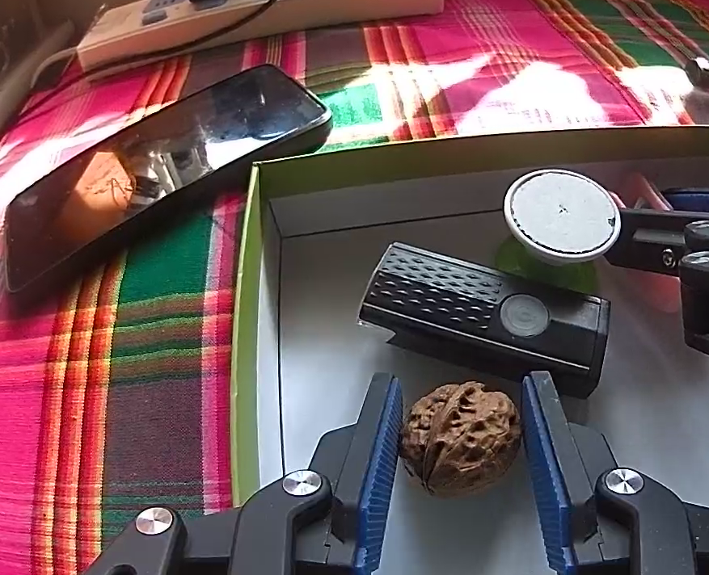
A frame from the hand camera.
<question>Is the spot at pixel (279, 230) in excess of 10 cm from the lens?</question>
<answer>yes</answer>
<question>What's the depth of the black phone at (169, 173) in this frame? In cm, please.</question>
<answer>19.5</answer>
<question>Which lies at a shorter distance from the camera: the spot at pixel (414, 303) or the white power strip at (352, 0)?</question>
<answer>spot at pixel (414, 303)</answer>
